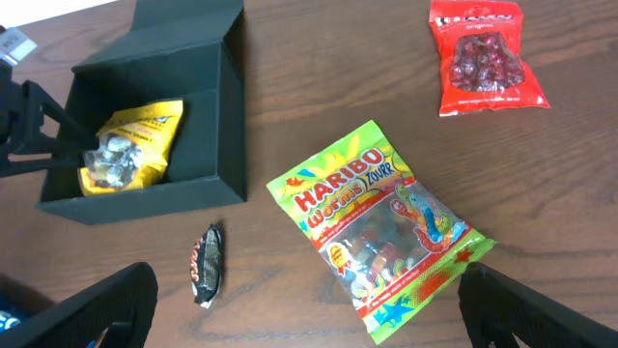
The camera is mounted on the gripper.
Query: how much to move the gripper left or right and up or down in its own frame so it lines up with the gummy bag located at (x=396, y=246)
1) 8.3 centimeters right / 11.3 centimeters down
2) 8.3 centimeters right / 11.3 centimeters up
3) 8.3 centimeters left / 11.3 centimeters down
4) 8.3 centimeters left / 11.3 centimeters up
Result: 1)
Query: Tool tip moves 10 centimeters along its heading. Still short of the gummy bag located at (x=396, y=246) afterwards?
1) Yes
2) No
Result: 1)
